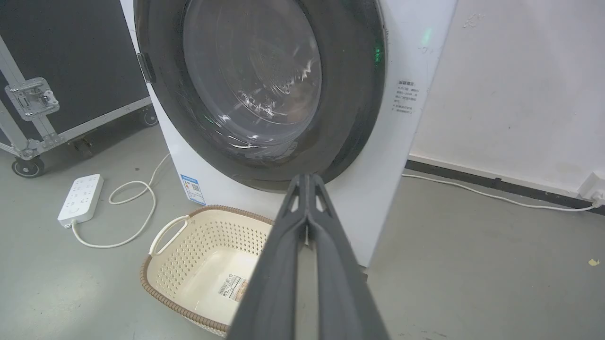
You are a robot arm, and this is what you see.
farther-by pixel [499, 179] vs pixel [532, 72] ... 19.1 centimetres.
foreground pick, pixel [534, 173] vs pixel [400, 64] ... Pixel [400, 64].
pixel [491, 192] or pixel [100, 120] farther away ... Pixel [100, 120].
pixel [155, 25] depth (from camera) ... 42.5 centimetres.
